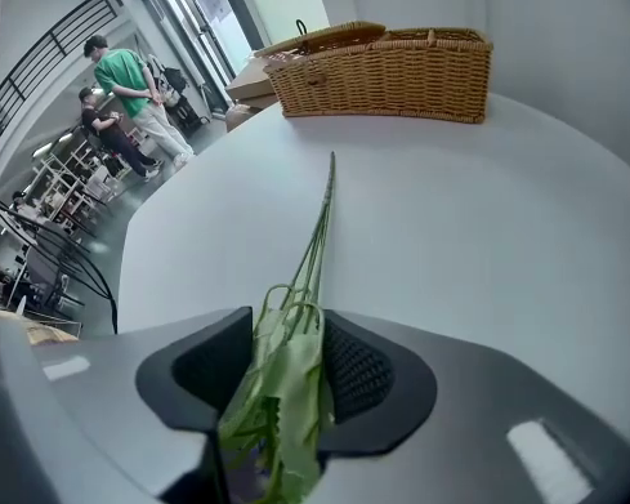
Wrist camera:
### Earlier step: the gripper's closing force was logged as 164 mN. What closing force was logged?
The logged closing force was 164 mN.

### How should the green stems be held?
Gently, without crushing them.

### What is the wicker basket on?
The wicker basket is on the white table.

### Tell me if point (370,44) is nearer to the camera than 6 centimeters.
No.

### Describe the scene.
A gripper with dark fingers is holding a bundle of green stems over a white table. A woven wicker container sits at the far side of the table. In the background, people stand and sit in a large room with desks and a railing above.

